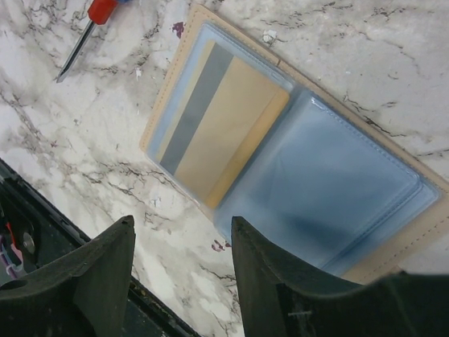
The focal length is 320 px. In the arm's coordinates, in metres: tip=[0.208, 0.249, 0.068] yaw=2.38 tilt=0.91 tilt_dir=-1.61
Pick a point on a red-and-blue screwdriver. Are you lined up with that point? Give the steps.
Red-and-blue screwdriver: pixel (108, 3)
Going straight down, the gripper lands at: (235, 201)
Error right in the image ≈ -0.090 m
Error up in the image ≈ 0.121 m
Image right, in the arm's axes = (cos(yaw), sin(yaw)) = (cos(2.38), sin(2.38)) = (-0.724, 0.690)
Image up, in the arm's axes = (-sin(yaw), cos(yaw)) = (-0.690, -0.724)
Move = error right · image right + error up · image up = -0.090 · (-0.724, 0.690) + 0.121 · (-0.690, -0.724) = (-0.018, -0.150) m
New position = tip + move = (0.208, 0.249) + (-0.018, -0.150) = (0.190, 0.099) m
Length of the move = √((-0.018)² + (-0.150)²) = 0.151 m
Lined up (within 0.02 m)? 0.151 ≥ 0.02, so no
